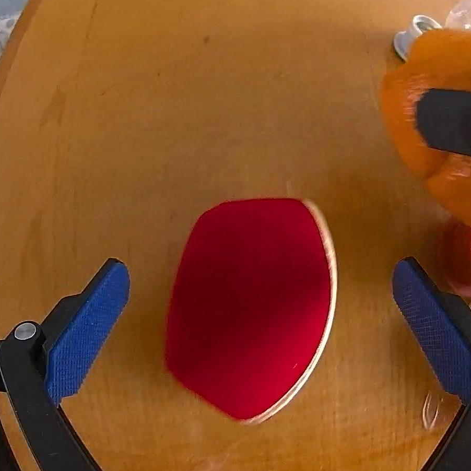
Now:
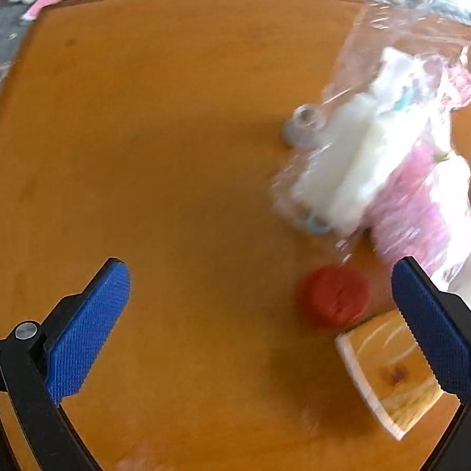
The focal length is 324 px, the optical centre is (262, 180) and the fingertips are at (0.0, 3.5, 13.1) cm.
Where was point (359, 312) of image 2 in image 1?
out of view
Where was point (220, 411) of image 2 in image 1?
[319, 411]
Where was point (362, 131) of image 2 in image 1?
out of view
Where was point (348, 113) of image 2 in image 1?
out of view
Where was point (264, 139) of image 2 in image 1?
[369, 51]
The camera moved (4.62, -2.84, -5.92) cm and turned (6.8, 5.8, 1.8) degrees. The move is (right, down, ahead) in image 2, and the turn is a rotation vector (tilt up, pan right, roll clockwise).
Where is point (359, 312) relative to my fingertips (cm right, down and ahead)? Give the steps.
Match in image 1: out of view, so can't triangulate
Depth ≈ 18.0 cm
Right of the camera ≈ 5.9 cm
Down from the camera ≈ 8.1 cm
Offset = (right, down, depth) − fingertips = (5.9, 8.1, 18.0) − (0.0, 3.5, 13.1) = (5.9, 4.6, 4.9) cm
Is that point where the fingertips would close? no
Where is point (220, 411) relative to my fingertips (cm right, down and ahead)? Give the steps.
Match in image 1: (319, 411)
Lens distortion: too large to triangulate
Depth ≈ 16.7 cm
Right of the camera ≈ -2.7 cm
Down from the camera ≈ 14.8 cm
Offset = (right, down, depth) − fingertips = (-2.7, 14.8, 16.7) − (0.0, 3.5, 13.1) = (-2.7, 11.3, 3.6) cm
Is that point where the fingertips would close? no
